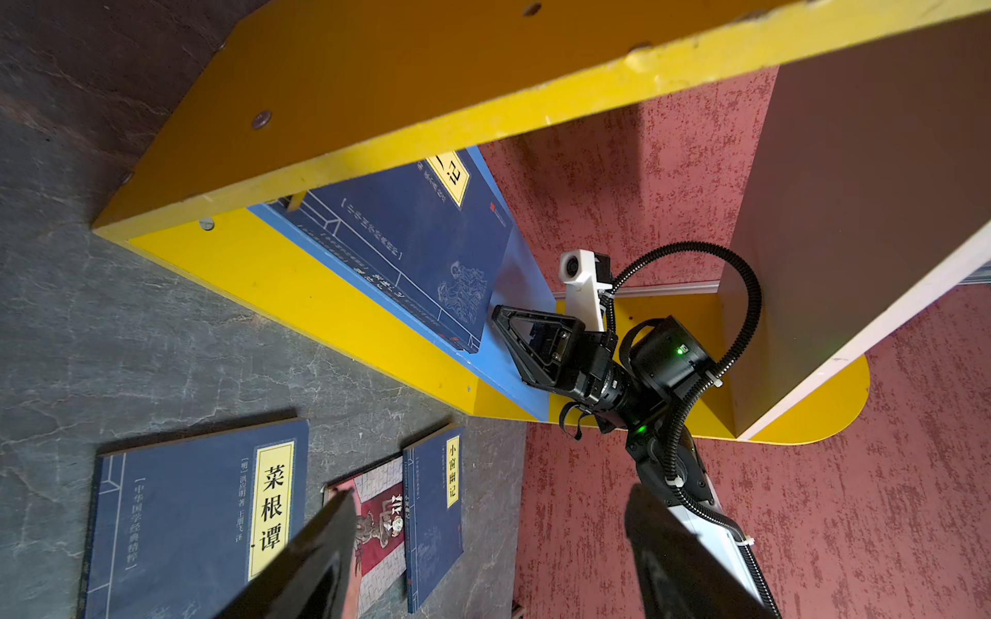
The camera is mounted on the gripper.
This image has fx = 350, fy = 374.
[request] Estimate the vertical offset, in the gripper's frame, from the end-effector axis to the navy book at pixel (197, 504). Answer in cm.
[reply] down by 13.2 centimetres
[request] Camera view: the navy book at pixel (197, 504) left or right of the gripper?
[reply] left
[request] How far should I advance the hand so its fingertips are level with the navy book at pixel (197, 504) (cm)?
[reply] roughly 9.8 centimetres
